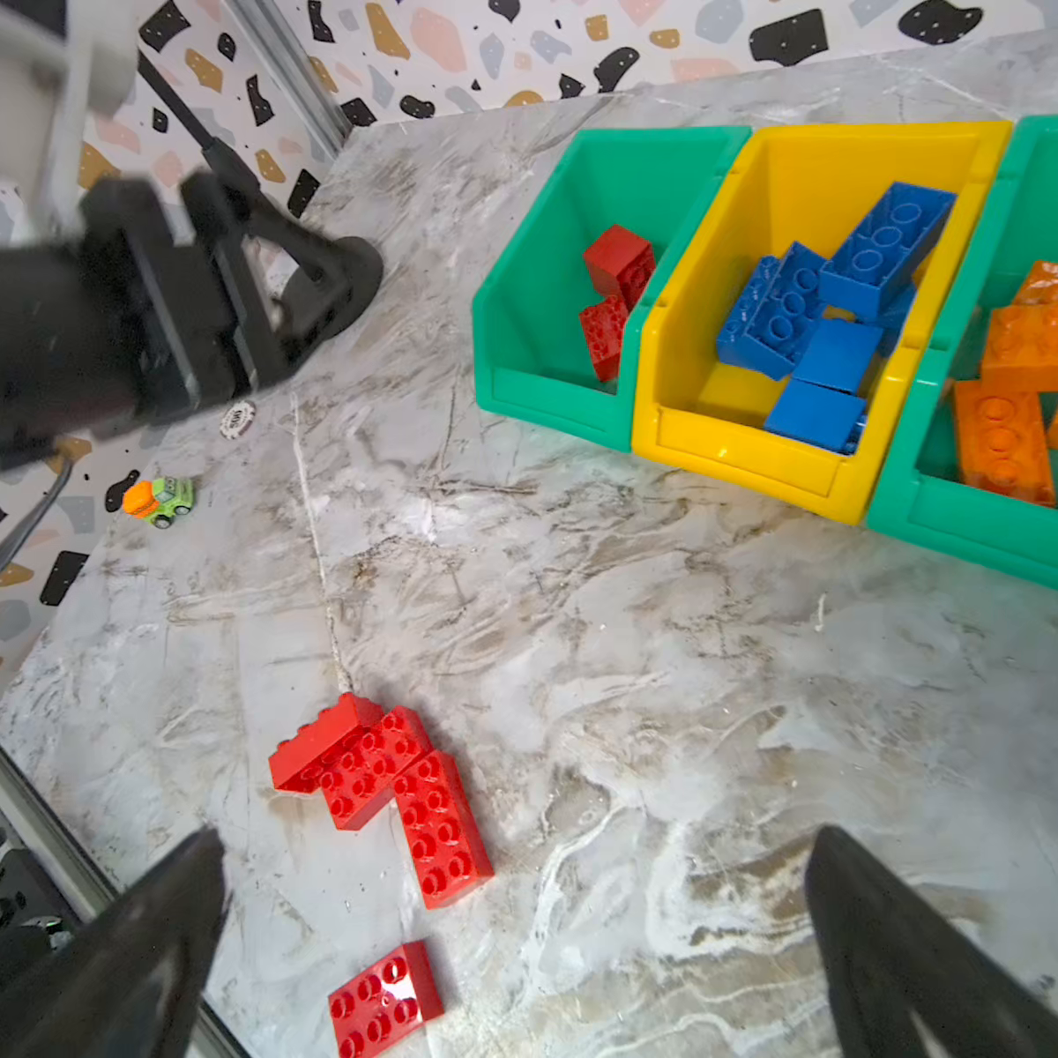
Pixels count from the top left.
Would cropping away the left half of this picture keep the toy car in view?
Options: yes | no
no
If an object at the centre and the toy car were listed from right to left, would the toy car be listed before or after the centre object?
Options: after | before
after
